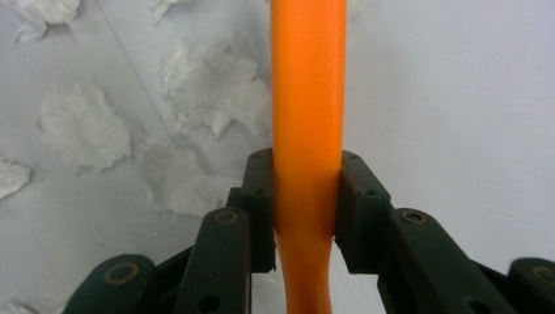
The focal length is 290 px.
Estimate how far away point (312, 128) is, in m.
0.086
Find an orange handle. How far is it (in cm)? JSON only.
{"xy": [309, 22], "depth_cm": 7.9}
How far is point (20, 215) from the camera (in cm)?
15.8
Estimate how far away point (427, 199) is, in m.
0.189
